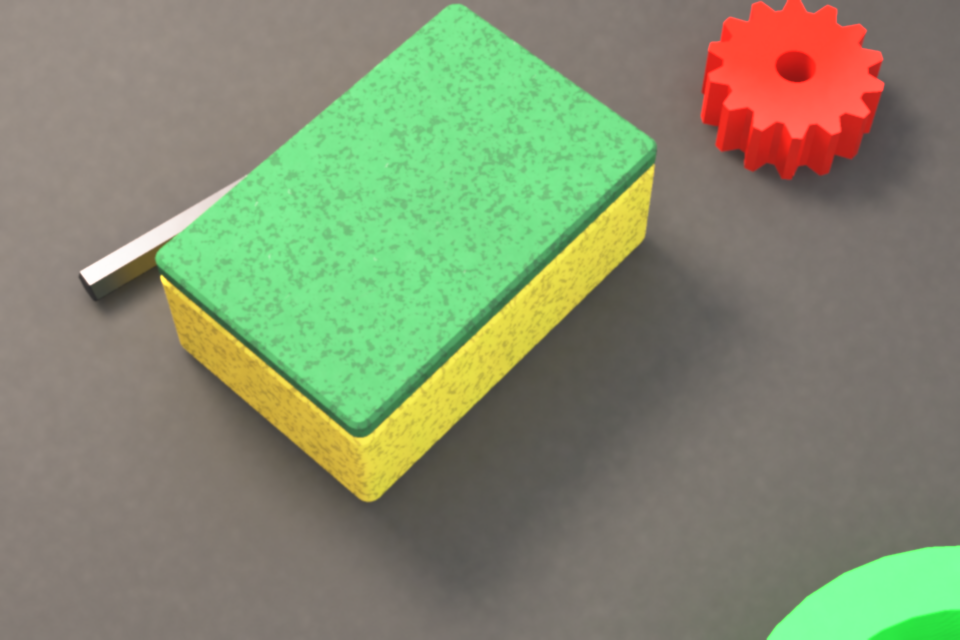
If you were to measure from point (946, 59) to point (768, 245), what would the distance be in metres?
0.072

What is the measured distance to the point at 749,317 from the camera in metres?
0.402

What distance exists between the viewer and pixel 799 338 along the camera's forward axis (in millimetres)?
400

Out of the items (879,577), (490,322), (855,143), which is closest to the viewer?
(879,577)

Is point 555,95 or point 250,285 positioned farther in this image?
point 555,95

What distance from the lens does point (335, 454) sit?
1.210 ft

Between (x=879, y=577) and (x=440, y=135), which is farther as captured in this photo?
(x=440, y=135)

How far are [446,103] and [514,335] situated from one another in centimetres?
5.2

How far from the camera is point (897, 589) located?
344 mm

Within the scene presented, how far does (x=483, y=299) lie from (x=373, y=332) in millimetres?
23

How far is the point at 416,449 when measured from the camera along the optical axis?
37.8 centimetres

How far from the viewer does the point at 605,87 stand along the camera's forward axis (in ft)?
1.427

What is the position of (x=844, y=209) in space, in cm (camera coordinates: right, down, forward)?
(8.5, -2.6, 41.7)

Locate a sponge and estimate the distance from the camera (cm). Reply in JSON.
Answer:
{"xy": [409, 247], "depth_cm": 36.8}

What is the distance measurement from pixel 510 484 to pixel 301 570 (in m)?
0.048

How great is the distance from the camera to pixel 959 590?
344 millimetres

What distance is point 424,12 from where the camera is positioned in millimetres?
447

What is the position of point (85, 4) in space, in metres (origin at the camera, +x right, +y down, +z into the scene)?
(-0.099, -0.079, 0.449)
